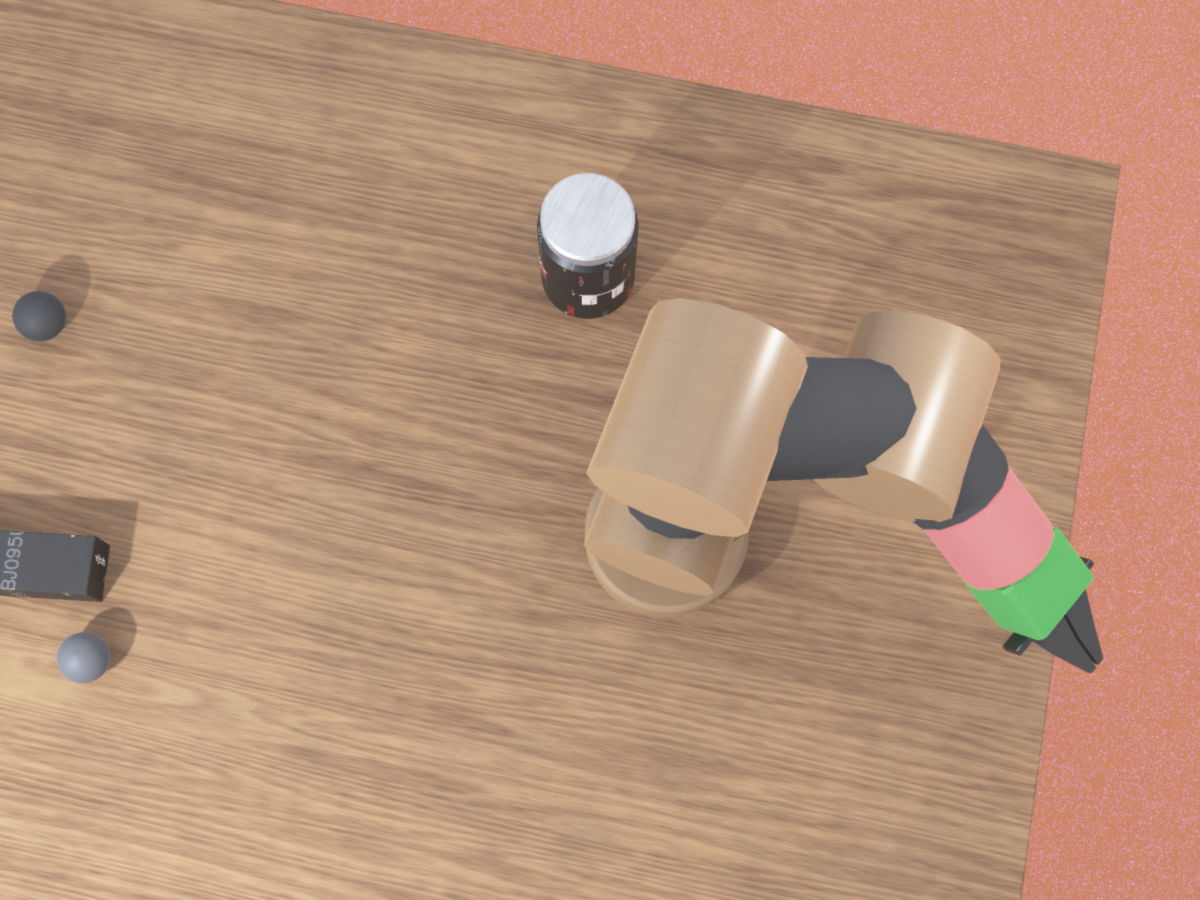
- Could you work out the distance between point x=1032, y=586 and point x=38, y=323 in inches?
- 32.2 inches.
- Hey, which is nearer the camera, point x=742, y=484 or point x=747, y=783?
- Point x=742, y=484.
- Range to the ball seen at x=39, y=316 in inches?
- 49.6 inches.
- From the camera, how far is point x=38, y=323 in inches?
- 49.6 inches.
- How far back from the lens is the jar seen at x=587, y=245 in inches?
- 46.5 inches.
